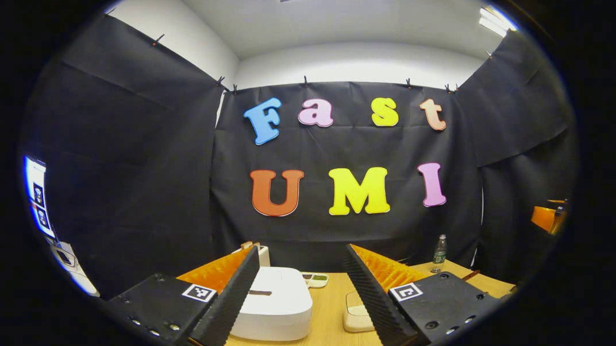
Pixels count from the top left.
farther target (point (246, 65), point (396, 195)): Point (246, 65).
measured distance point (444, 147) to point (362, 72): 110.7 centimetres.
point (337, 102)-point (393, 288) closer to camera: Point (393, 288).
point (458, 140) camera depth: 83.0 centimetres.
